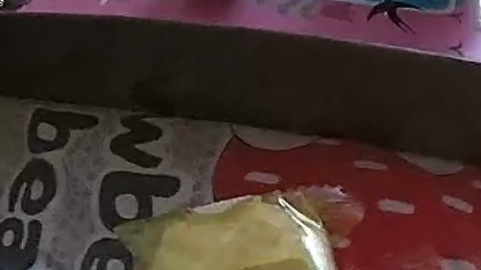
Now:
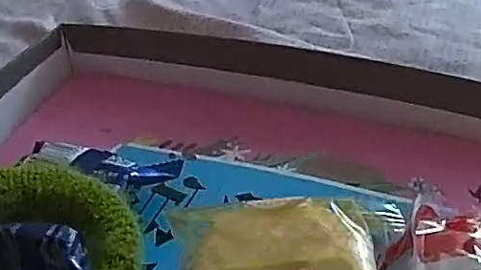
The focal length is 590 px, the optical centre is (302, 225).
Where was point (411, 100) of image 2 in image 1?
out of view
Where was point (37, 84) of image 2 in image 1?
out of view
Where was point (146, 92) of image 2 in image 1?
out of view
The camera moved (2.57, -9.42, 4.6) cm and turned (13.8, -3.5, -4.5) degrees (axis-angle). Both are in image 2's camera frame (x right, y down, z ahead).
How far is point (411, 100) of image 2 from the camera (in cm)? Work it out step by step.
Same point in image 1: out of view, so can't triangulate
Estimated depth ≈ 26.3 cm
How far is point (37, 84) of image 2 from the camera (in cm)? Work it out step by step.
Same point in image 1: out of view, so can't triangulate
Estimated depth ≈ 28.1 cm
